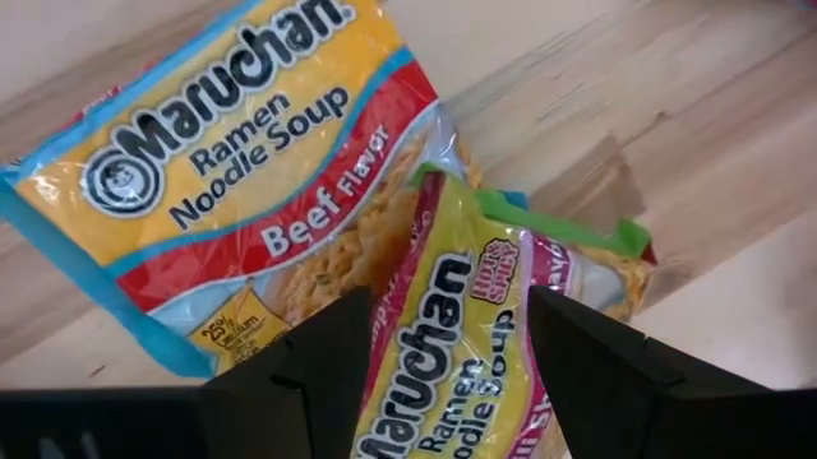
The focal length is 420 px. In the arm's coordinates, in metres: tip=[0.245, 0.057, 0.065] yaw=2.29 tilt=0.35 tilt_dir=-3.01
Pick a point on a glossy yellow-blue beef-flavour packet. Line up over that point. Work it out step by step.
Glossy yellow-blue beef-flavour packet: pixel (243, 166)
Spot straight below the gripper: (434, 292)
Offset right in the image ~ -0.056 m
Offset up in the image ~ 0.039 m
Image right, in the arm's axes = (cos(yaw), sin(yaw)) = (cos(2.29), sin(2.29)) = (-0.659, 0.752)
Image up, in the arm's axes = (-sin(yaw), cos(yaw)) = (-0.752, -0.659)
Move = offset right * image right + offset up * image up = -0.056 * (-0.659, 0.752) + 0.039 * (-0.752, -0.659) = (0.008, -0.068) m
New position = tip + move = (0.245, 0.057) + (0.008, -0.068) = (0.253, -0.011) m
Length of the move = sqrt(0.008**2 + (-0.068)**2) = 0.068 m
Lined up before the move (within 0.02 m)? 0.068 >= 0.02, so no
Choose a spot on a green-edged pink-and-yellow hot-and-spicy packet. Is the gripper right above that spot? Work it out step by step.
Green-edged pink-and-yellow hot-and-spicy packet: pixel (472, 318)
Spot straight below the gripper: (434, 292)
Offset right in the image ~ 0.012 m
Offset up in the image ~ -0.009 m
Image right, in the arm's axes = (cos(yaw), sin(yaw)) = (cos(2.29), sin(2.29)) = (-0.659, 0.752)
Image up, in the arm's axes = (-sin(yaw), cos(yaw)) = (-0.752, -0.659)
Move = offset right * image right + offset up * image up = 0.012 * (-0.659, 0.752) + (-0.009) * (-0.752, -0.659) = (-0.001, 0.015) m
New position = tip + move = (0.245, 0.057) + (-0.001, 0.015) = (0.244, 0.072) m
Length of the move = sqrt((-0.001)**2 + 0.015**2) = 0.015 m
Lined up (within 0.02 m)? 0.015 < 0.02, so yes
